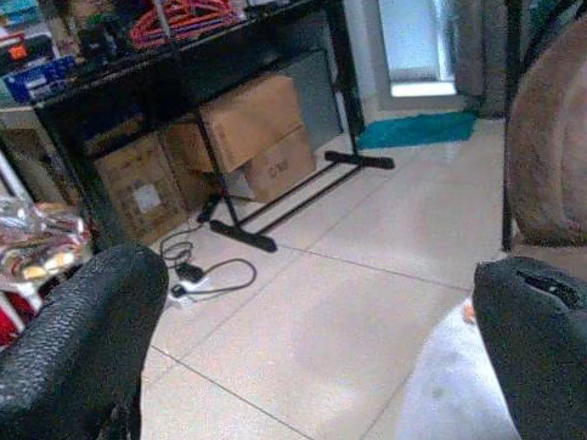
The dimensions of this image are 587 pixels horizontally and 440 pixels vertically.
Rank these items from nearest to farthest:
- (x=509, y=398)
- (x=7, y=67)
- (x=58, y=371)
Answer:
(x=58, y=371) → (x=509, y=398) → (x=7, y=67)

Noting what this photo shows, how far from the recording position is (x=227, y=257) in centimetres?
171.3

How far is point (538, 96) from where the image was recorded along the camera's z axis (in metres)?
0.724

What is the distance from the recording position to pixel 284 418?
1.064 m

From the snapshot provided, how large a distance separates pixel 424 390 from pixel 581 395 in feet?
2.175

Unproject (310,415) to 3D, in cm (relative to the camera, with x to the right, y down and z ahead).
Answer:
(3.8, 42.2, 105.7)

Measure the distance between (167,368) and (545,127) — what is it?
1.052 metres

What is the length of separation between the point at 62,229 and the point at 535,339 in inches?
60.21

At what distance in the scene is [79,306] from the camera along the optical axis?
0.071m

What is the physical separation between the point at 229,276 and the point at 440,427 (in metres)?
1.051

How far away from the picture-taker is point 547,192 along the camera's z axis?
0.719 meters

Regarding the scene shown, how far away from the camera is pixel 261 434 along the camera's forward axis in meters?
1.045

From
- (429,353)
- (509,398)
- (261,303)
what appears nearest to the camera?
(509,398)

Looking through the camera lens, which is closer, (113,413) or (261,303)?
(113,413)

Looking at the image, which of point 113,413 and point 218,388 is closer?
point 113,413

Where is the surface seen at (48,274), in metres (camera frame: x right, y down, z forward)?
(-0.703, 0.155, 1.398)

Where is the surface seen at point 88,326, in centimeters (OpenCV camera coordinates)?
(-2.8, 1.4, 6.6)

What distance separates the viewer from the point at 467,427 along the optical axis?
595 millimetres

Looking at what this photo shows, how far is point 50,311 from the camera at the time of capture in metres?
0.071

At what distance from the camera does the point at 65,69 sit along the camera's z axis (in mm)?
1629

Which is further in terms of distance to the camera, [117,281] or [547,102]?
[547,102]

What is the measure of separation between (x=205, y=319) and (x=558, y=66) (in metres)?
1.085
